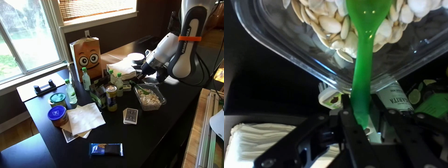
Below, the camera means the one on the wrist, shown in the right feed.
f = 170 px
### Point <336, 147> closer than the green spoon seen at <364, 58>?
no

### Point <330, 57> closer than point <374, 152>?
no

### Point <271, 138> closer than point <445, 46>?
no

